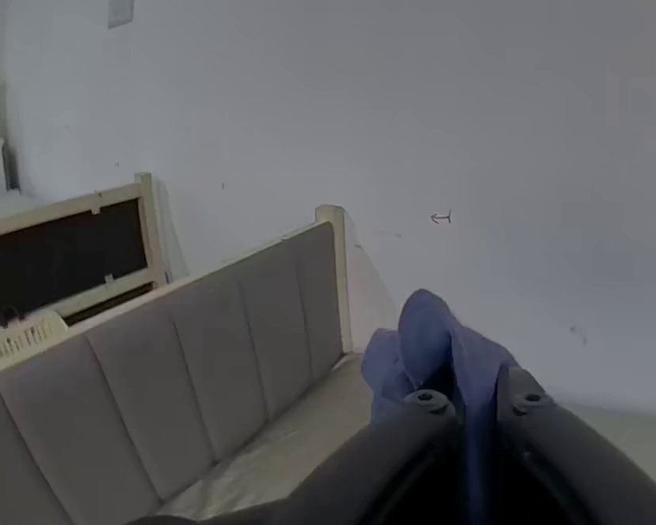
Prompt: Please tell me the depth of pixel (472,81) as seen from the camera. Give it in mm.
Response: Pixel (472,81) sits about 808 mm away.

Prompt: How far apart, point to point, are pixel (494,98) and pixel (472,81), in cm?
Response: Around 5.8 cm.

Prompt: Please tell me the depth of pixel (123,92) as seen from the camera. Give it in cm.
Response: Pixel (123,92) sits about 165.1 cm away.

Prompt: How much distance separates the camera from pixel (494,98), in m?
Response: 0.792 m from the camera.

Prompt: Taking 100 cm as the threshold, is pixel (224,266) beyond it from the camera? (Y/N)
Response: N

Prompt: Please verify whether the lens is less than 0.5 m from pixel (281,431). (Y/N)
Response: N

